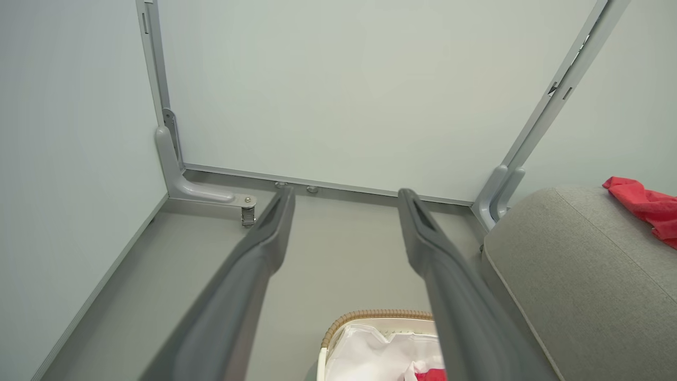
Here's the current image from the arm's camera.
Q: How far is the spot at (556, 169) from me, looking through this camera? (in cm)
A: 83.8 centimetres
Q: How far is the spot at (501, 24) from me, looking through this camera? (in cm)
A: 58.1 centimetres
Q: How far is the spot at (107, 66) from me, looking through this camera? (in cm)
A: 37.5 centimetres
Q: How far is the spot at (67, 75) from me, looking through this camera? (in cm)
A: 30.9 centimetres
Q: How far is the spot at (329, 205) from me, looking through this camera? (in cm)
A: 85.0 centimetres
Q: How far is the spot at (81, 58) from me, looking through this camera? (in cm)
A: 32.5 centimetres
